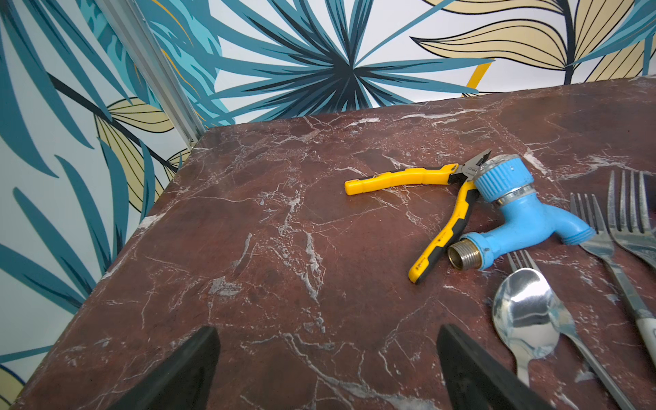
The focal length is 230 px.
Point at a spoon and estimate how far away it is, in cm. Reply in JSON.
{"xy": [527, 330], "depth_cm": 15.0}
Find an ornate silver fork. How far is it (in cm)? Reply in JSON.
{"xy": [563, 322], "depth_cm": 15.3}
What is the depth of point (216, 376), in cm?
16.6
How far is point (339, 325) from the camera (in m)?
0.176
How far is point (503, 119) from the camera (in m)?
0.315
